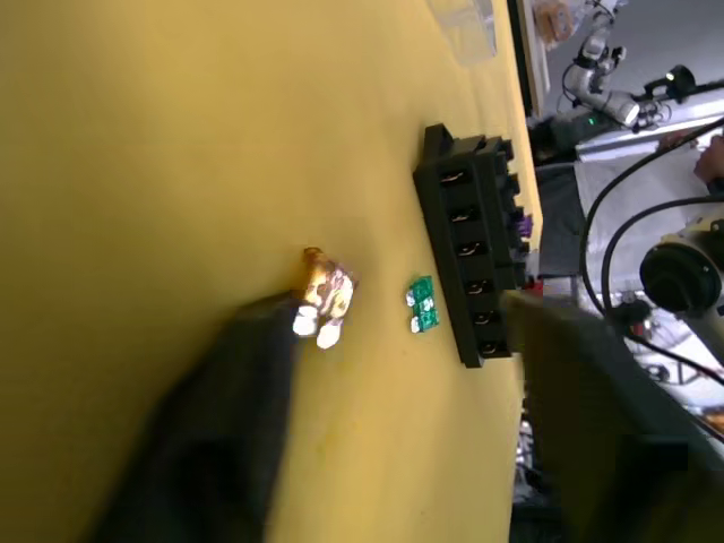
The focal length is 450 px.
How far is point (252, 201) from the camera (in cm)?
8.7
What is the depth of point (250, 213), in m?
0.087
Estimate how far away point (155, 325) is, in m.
0.065
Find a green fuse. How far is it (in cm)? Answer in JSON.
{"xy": [421, 294], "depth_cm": 15.0}
